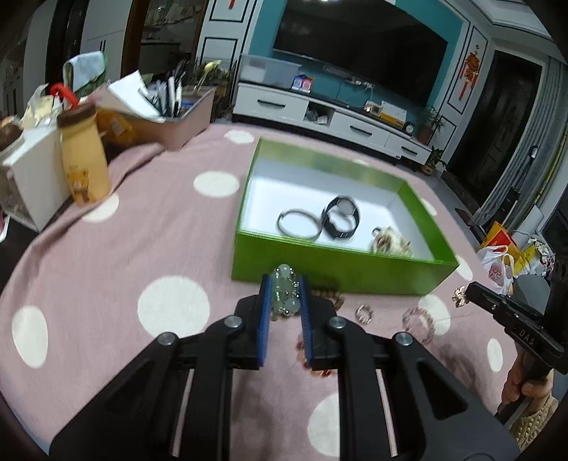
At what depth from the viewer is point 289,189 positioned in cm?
35.6

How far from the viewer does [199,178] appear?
323 mm

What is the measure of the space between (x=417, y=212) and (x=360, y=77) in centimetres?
200.8

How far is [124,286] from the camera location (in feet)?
0.56

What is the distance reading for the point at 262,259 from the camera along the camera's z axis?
19.1 cm

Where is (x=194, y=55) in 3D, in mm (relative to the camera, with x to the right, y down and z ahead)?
(-838, -1628, 1425)

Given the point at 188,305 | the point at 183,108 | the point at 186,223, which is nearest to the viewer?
the point at 188,305

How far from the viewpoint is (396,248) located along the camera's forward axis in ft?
0.86

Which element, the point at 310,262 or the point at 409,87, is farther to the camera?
the point at 409,87

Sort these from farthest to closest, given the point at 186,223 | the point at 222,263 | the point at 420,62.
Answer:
the point at 420,62 → the point at 186,223 → the point at 222,263

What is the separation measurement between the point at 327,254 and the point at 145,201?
0.819 feet

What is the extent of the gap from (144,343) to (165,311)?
0.04m

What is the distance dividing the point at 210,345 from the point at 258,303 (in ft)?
0.11

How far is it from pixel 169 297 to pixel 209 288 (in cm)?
4.2

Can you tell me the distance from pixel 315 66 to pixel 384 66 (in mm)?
680

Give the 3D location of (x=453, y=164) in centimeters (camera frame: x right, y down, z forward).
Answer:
(230.2, -87.1, 220.3)

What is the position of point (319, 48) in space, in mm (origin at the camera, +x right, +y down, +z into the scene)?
(314, -1621, 1421)

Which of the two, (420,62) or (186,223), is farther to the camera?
(420,62)

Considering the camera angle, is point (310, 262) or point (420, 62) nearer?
point (310, 262)

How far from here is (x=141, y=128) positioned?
0.31m

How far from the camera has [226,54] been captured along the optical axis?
1.46 m

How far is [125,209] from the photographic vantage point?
238mm

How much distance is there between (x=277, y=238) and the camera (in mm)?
173
